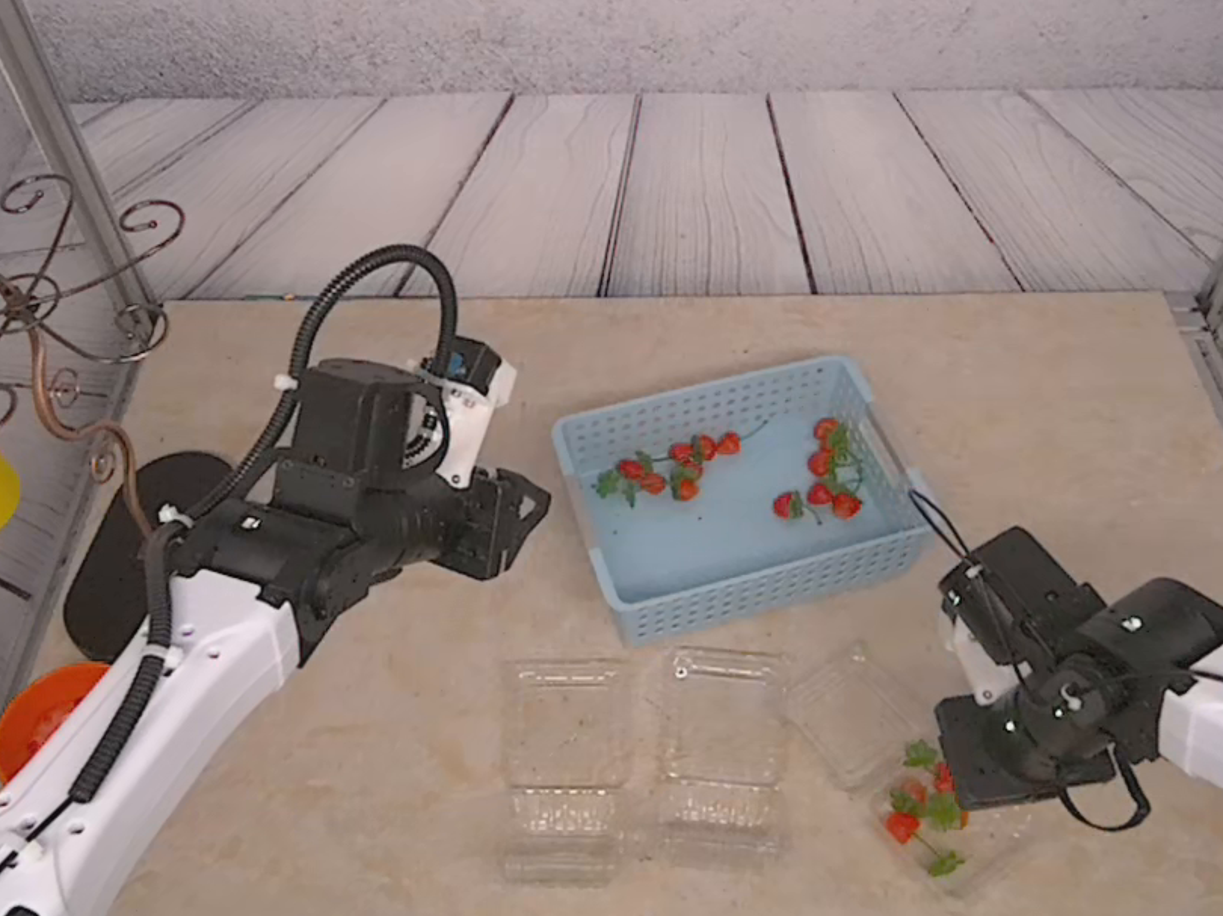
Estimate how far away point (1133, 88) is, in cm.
108.1
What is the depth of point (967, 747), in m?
0.73
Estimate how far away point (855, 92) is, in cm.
108.2
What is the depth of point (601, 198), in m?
1.17
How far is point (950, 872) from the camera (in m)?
0.84
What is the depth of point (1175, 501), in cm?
107.0
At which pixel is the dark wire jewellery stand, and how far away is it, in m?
(27, 295), 0.802 m
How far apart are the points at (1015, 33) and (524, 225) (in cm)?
50.8
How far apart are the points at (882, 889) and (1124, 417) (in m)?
0.55
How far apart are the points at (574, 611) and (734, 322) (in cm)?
39.0
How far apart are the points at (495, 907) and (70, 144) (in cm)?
79.2
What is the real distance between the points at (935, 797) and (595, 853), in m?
0.26
